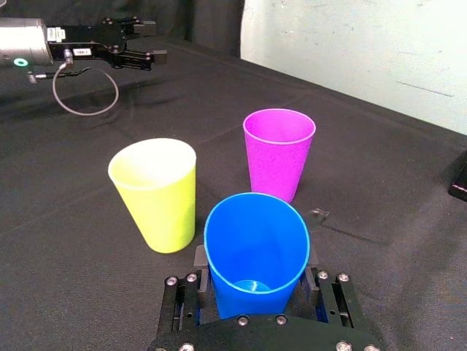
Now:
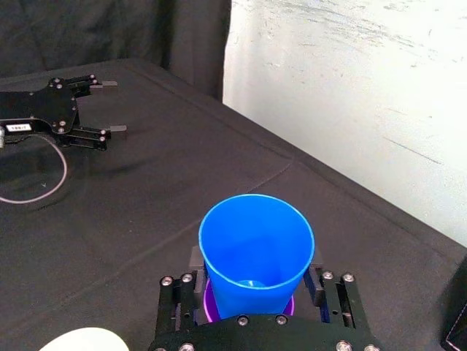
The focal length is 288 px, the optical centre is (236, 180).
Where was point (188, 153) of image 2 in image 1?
[216, 90]
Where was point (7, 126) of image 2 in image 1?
[73, 50]
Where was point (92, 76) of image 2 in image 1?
[134, 17]
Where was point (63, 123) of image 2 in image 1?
[116, 46]
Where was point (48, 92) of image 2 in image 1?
[102, 26]
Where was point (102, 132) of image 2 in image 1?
[147, 54]
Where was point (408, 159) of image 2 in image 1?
[422, 98]
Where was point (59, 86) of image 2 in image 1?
[110, 23]
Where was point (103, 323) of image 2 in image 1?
hidden
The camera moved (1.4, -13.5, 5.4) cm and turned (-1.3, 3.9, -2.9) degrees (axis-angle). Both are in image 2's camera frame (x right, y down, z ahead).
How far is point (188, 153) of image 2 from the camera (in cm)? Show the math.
In image 1: (216, 90)
Lens distortion: small
Corrected for the turn = (216, 90) rotated by (1.3, -3.9, 2.9) degrees = (201, 81)
Disparity in y = 81 - 153 = -72 px
Pixels from centre = 81 - 180 = -99 px
Depth = (focal length × move down - pixels from centre × move ahead) / disparity = (288 × (-13.5) - (-99) × 5.4) / (-72) = (-3888 - (-534.6)) / (-72) = -3353.4 / (-72) = 46.6 cm
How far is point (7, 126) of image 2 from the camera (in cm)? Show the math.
In image 1: (73, 50)
Lens distortion: small
Corrected for the turn = (73, 50) rotated by (1.3, -3.9, 2.9) degrees = (51, 27)
Disparity in y = 27 - 126 = -99 px
Pixels from centre = 27 - 180 = -153 px
Depth = (focal length × move down - pixels from centre × move ahead) / disparity = (288 × (-13.5) - (-153) × 5.4) / (-99) = (-3888 - (-826.2)) / (-99) = -3061.8 / (-99) = 30.9 cm
